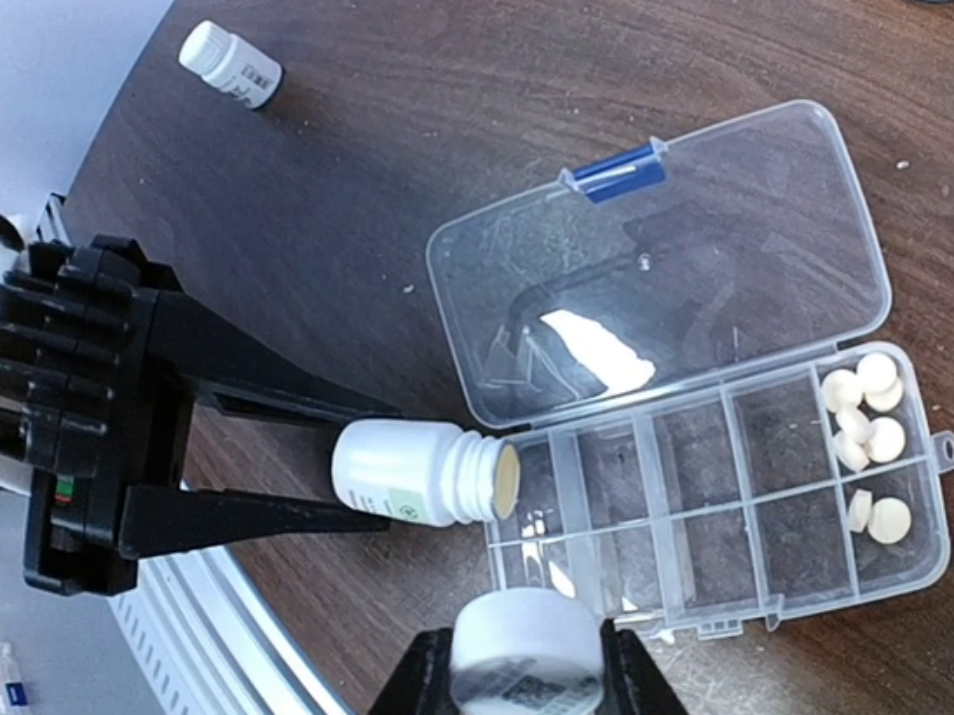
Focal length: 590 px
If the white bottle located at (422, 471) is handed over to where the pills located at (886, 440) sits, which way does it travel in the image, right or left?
right
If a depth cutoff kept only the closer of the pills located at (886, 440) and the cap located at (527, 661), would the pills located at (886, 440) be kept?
no
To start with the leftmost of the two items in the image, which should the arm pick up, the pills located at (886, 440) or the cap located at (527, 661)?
the cap
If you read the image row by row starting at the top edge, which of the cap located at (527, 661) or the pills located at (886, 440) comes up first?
the pills
